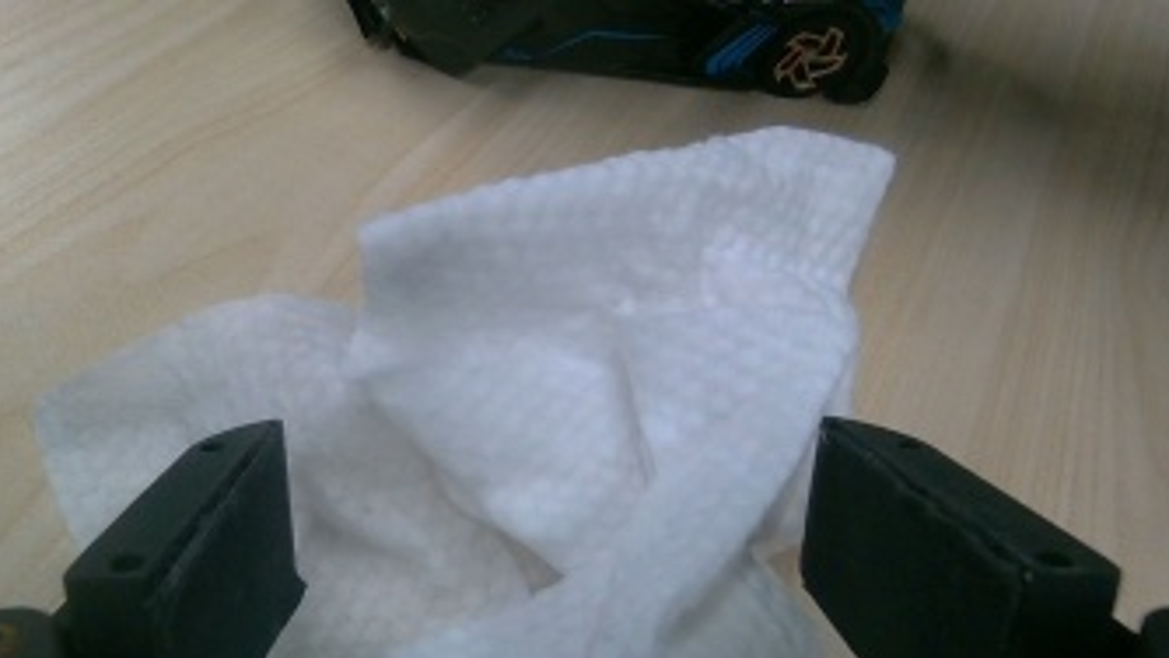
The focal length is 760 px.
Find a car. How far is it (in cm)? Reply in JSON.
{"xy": [789, 47], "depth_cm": 18.1}
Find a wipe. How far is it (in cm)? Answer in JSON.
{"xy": [551, 414], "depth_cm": 9.4}
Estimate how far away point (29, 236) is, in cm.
13.8
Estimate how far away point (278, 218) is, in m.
0.148
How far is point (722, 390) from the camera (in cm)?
9.3
